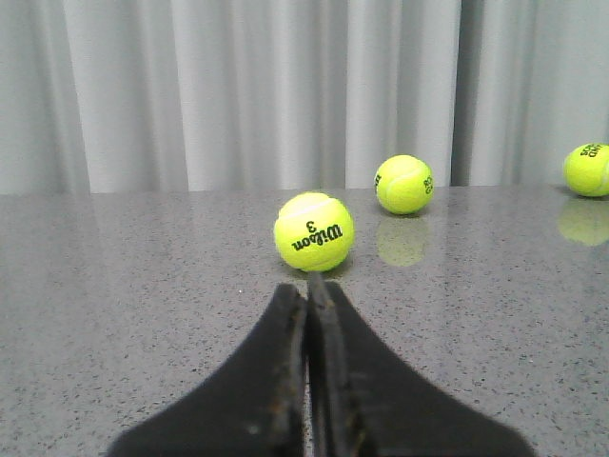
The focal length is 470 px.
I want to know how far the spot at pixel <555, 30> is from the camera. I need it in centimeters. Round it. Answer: 63cm
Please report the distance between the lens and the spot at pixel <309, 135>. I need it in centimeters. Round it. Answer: 67cm
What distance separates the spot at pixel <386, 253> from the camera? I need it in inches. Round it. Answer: 17in
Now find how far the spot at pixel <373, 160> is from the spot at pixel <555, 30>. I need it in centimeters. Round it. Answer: 29cm
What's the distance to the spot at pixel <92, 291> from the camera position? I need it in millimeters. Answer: 385mm
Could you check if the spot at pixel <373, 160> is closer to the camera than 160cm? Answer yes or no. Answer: Yes
